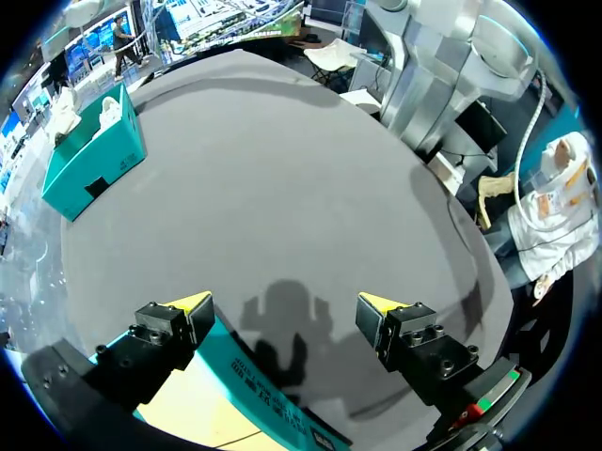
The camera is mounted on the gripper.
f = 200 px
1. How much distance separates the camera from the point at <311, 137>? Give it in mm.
440 mm
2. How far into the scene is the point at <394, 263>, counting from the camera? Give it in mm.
332 mm
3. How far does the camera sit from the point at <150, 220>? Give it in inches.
12.4 in
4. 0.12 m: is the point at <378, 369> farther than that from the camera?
Yes
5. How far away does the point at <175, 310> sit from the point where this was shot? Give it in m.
0.072 m
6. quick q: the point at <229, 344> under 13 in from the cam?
Yes
